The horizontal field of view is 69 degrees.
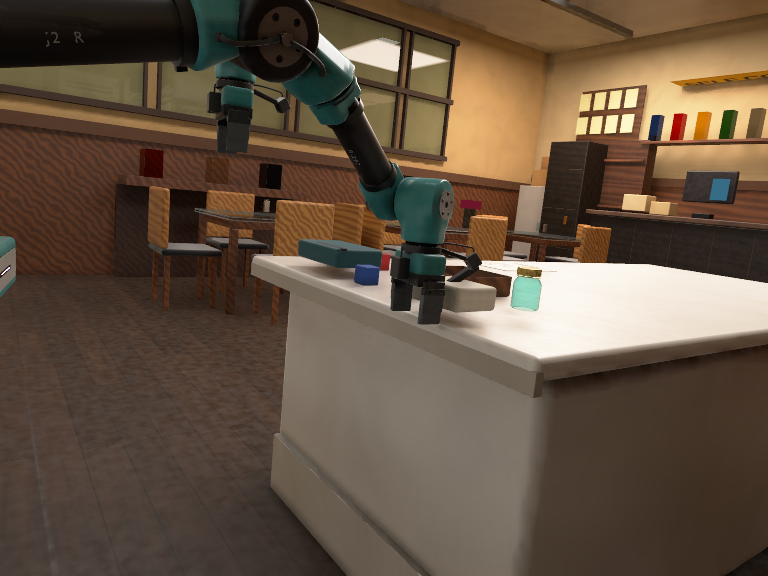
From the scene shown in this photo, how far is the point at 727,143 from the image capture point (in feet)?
18.96

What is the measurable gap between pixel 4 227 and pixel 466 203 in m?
4.04

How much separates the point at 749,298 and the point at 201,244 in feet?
12.18

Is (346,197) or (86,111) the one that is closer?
(86,111)

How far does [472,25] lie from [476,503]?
7109 millimetres

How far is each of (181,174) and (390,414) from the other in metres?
4.78

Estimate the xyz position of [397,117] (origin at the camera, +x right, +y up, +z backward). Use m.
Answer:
(0.160, 2.022, -6.615)

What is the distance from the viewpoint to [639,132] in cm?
681.9

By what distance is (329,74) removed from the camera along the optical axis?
739mm

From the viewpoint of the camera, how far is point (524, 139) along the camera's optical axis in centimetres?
797.3

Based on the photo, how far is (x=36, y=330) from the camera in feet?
10.61

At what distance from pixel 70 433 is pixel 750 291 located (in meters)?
2.54

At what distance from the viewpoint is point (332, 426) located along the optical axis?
1501 millimetres

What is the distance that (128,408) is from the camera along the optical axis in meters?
2.29

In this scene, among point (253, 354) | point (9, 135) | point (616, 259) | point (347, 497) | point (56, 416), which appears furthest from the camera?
point (616, 259)

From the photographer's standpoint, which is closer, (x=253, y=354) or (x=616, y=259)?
(x=253, y=354)

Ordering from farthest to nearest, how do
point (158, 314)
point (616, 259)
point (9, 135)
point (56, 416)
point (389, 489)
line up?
point (616, 259), point (9, 135), point (158, 314), point (56, 416), point (389, 489)

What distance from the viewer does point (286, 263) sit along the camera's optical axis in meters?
1.57

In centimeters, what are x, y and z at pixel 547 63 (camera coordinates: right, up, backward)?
(233.1, 320.1, -795.4)

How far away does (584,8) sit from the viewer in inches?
240.14

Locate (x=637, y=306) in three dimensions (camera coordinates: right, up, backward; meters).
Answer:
(0.642, -0.047, -1.412)

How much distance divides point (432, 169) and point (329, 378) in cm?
594.0
